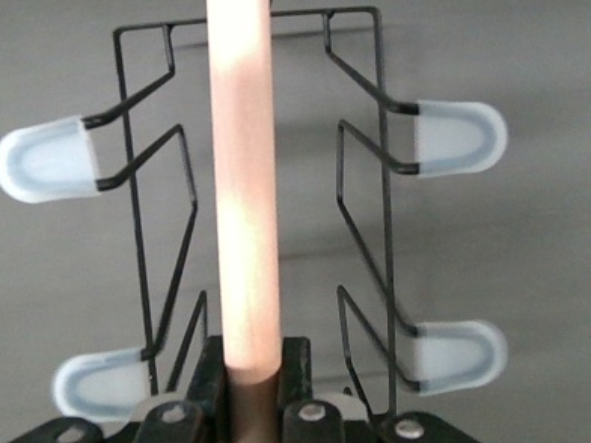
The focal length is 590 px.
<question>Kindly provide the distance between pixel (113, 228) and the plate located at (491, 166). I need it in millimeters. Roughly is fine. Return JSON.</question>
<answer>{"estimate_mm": null}</answer>
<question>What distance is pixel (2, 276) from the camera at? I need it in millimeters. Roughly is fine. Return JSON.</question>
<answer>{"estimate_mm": 387}</answer>
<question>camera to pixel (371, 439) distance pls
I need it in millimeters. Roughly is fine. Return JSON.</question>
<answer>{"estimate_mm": 121}</answer>
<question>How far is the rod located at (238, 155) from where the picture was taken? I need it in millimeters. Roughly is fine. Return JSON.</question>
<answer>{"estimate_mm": 125}</answer>
